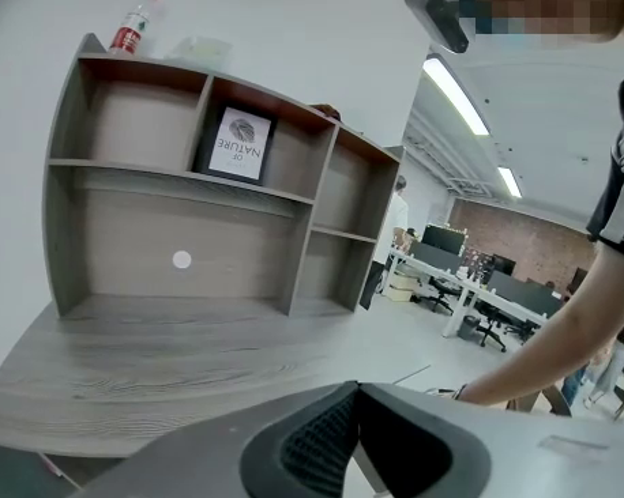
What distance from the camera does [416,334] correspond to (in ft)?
7.001

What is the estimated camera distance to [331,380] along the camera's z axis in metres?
0.381

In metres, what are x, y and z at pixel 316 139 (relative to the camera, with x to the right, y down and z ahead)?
(0.006, -0.315, 0.574)

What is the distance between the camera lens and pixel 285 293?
0.628m

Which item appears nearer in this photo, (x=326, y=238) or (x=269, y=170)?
(x=269, y=170)

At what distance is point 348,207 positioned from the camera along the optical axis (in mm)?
737

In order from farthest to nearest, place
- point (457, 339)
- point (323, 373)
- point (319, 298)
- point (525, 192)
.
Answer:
point (525, 192)
point (457, 339)
point (319, 298)
point (323, 373)

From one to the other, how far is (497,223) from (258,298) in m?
5.063

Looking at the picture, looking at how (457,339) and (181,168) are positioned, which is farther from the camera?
(457,339)

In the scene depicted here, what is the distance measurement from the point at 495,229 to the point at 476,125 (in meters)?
3.062

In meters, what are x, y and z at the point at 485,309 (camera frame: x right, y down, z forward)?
(2.311, 0.760, 2.075)

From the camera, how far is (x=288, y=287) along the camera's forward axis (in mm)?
617

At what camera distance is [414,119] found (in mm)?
2574

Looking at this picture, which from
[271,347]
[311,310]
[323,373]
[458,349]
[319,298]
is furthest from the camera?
[458,349]

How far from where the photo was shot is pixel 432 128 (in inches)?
101.18

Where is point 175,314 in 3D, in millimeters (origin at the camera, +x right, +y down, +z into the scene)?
(-360, 157, 485)

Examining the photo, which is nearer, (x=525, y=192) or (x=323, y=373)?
(x=323, y=373)

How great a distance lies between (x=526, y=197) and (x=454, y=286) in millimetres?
2691

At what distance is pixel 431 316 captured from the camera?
2.735 meters

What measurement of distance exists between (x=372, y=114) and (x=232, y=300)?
787 millimetres

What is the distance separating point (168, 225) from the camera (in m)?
0.519

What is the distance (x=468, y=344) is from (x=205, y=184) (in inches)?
120.20

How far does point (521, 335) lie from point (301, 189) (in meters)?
4.393
